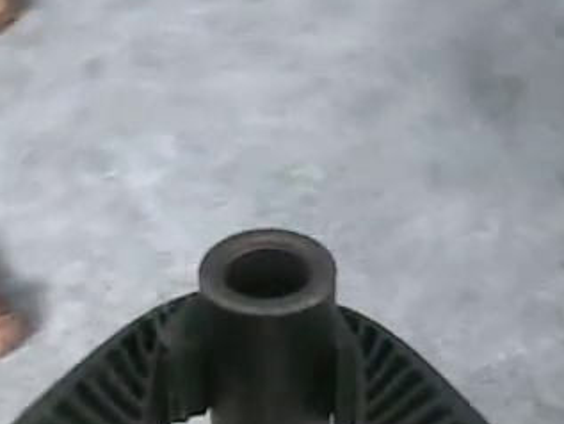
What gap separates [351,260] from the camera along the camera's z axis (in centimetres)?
21.7

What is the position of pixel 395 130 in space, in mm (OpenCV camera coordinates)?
(30, -21, 213)

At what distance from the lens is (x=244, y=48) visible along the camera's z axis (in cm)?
21.4

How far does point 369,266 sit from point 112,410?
124 mm

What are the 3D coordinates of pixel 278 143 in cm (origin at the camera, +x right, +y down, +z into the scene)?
(-0.1, -1.8, 21.6)

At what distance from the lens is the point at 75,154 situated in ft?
0.729

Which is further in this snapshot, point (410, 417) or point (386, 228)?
point (386, 228)

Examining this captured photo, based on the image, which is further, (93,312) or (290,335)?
(93,312)

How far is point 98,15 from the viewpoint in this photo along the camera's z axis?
0.712ft

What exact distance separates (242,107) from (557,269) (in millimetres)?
93

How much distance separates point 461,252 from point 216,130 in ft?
0.240

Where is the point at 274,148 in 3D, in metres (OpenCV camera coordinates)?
(-0.002, -0.017, 0.216)

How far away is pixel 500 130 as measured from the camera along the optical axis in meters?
0.210

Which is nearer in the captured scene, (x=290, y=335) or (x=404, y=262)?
(x=290, y=335)

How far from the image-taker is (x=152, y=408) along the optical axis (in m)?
0.106

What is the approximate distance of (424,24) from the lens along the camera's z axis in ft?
0.684

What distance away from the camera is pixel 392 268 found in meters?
0.216

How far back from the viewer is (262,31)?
213mm

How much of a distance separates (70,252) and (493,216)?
0.116 metres

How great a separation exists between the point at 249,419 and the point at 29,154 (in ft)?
0.432

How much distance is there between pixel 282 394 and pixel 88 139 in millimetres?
127
